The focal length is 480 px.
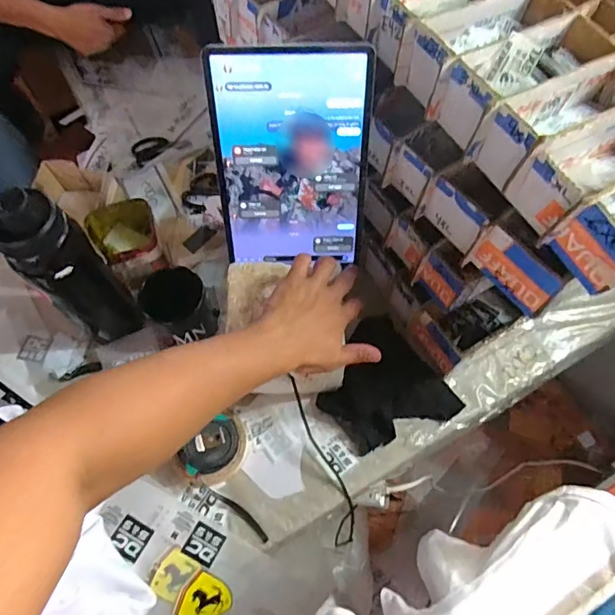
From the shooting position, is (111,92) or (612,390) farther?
(612,390)

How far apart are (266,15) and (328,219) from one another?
0.277 metres

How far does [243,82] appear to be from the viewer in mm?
466

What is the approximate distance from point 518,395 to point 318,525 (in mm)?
473

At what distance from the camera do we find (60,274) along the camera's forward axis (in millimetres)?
490

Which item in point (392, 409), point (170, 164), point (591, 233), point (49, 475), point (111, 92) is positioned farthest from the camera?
point (111, 92)

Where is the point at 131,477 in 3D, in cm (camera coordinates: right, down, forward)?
(-12.5, 12.1, 34.0)

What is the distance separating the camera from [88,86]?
3.107 ft

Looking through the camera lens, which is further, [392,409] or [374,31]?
[392,409]

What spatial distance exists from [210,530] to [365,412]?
222 mm

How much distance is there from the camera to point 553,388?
1341 millimetres

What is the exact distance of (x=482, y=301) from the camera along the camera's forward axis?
26.11 inches

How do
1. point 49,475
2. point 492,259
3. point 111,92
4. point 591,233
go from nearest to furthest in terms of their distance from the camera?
point 49,475 < point 591,233 < point 492,259 < point 111,92

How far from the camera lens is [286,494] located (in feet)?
1.858

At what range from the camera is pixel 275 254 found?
0.591 metres

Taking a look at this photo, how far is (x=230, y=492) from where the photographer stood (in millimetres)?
574

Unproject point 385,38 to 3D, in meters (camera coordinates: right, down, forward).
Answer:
(0.087, -0.298, 0.530)

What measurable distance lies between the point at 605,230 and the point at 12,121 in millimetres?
1264

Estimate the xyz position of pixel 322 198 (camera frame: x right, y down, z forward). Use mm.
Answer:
(17, -124, 545)

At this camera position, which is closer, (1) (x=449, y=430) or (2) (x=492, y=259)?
(2) (x=492, y=259)

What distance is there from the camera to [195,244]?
0.740m

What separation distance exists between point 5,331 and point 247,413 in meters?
0.387

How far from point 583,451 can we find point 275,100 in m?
1.264
